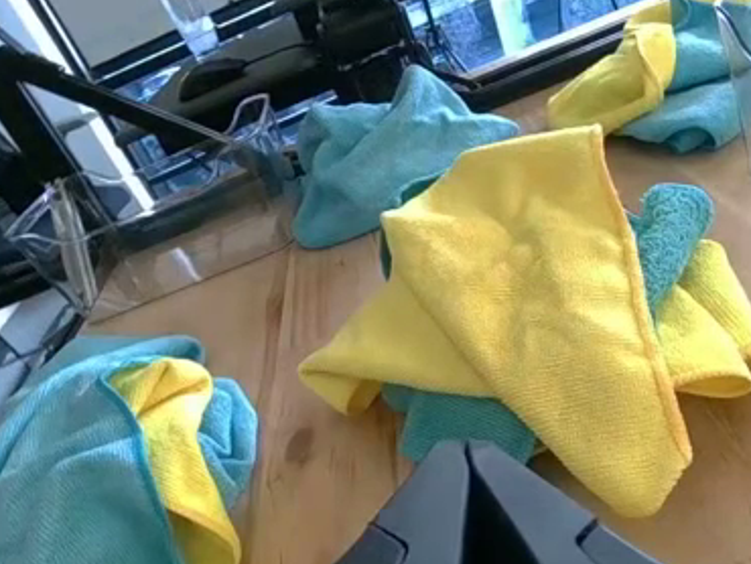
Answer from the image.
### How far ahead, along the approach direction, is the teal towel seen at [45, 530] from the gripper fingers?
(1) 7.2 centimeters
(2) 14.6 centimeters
(2)

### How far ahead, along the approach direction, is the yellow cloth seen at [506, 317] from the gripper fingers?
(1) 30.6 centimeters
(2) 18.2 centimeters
(2)

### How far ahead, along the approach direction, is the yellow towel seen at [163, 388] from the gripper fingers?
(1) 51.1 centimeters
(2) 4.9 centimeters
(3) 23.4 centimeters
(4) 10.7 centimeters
(3)

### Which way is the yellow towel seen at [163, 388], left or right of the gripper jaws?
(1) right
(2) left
(2)

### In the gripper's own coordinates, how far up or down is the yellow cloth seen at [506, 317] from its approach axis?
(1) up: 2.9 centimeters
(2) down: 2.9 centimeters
(2)

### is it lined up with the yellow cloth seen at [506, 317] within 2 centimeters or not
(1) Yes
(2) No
(2)

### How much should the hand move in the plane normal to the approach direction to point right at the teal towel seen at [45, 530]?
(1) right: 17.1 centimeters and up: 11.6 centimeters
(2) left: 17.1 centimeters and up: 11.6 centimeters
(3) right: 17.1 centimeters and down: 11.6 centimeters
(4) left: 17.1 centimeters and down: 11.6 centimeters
(4)

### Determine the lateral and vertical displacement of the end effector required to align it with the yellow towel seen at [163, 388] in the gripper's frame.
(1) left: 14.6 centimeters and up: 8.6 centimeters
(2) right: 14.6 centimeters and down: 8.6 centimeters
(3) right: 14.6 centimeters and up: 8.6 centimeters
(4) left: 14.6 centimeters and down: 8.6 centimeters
(4)

